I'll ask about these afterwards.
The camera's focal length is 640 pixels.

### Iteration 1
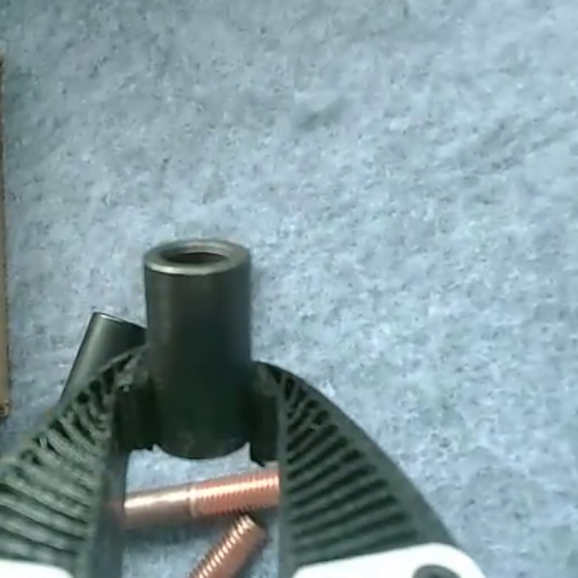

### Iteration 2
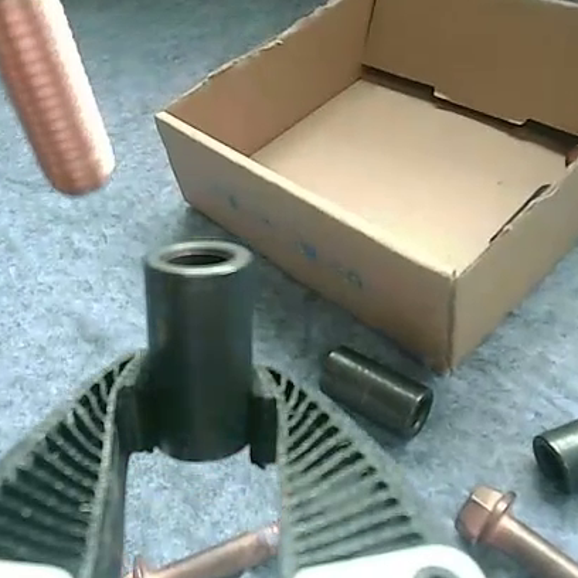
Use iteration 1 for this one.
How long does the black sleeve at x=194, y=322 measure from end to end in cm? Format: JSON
{"answer_cm": 3.9}
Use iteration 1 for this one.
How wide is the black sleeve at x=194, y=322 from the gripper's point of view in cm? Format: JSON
{"answer_cm": 1.8}
